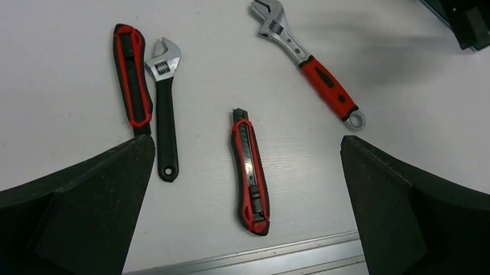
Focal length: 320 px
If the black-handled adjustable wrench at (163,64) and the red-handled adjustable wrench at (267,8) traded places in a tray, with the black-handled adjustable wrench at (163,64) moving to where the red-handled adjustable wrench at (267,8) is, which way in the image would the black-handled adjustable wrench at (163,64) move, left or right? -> Right.
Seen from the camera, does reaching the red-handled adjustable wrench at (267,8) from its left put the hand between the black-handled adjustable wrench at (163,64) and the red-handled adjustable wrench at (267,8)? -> Yes.
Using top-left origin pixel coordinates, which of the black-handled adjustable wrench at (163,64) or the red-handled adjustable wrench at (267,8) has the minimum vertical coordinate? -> The red-handled adjustable wrench.
